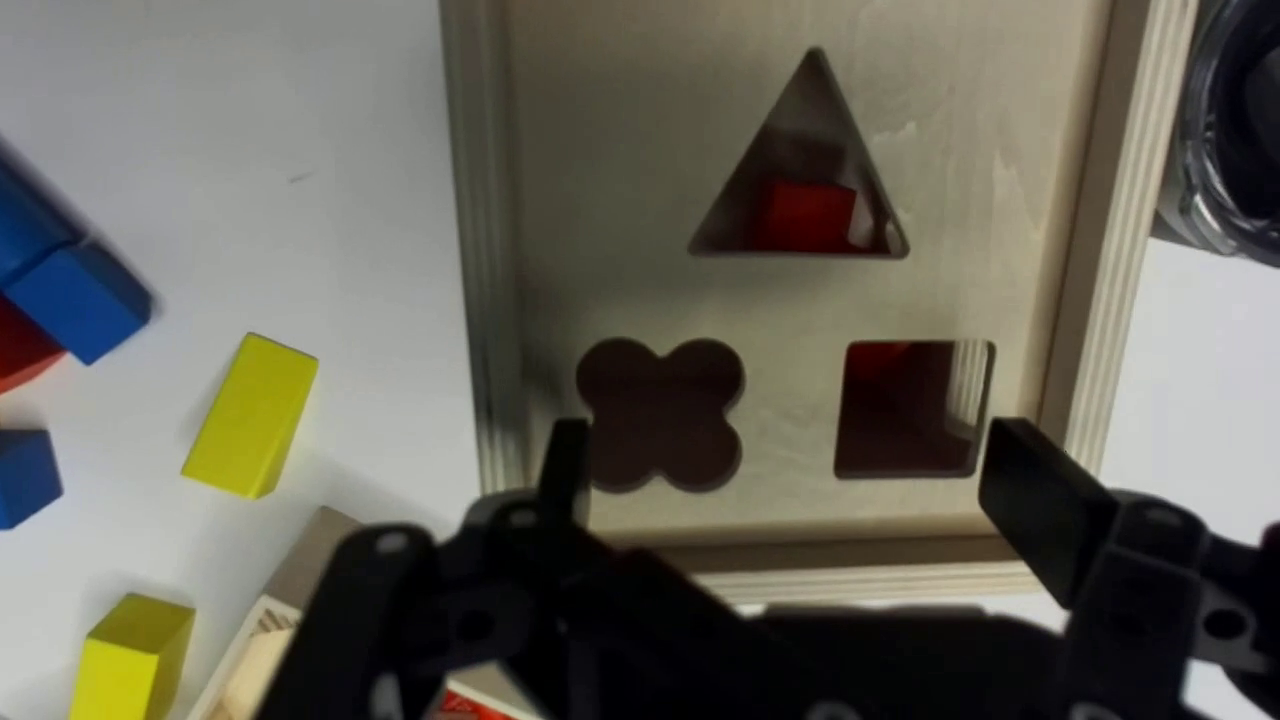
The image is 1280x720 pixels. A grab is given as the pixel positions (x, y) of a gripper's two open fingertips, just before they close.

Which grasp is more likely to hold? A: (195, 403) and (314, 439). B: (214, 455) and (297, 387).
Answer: A

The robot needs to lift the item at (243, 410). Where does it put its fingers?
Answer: [[188, 398], [320, 445]]

